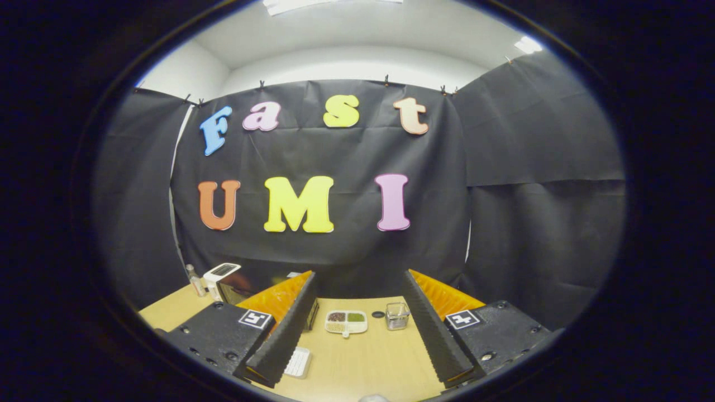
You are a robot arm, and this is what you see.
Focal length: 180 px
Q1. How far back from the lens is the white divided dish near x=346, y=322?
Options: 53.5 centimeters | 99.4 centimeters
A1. 53.5 centimeters

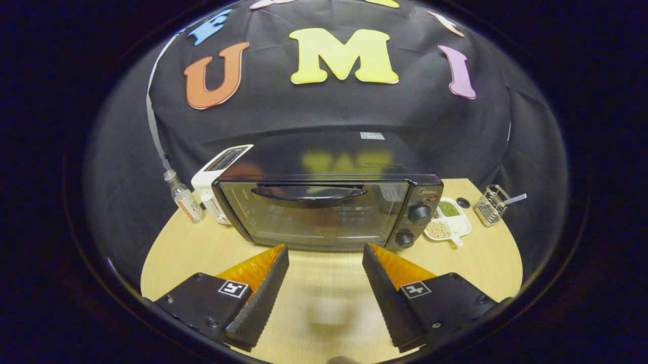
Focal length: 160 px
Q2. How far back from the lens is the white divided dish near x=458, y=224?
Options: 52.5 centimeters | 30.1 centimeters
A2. 30.1 centimeters

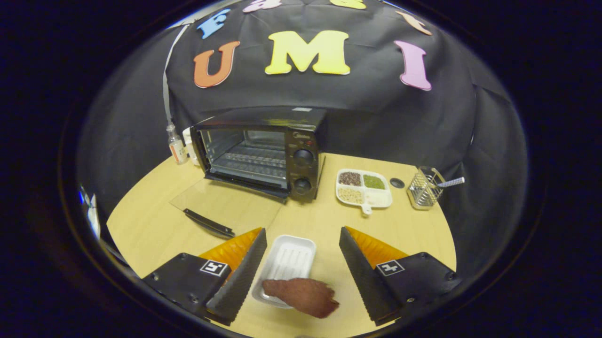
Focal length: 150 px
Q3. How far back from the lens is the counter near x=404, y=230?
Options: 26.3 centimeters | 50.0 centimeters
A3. 26.3 centimeters

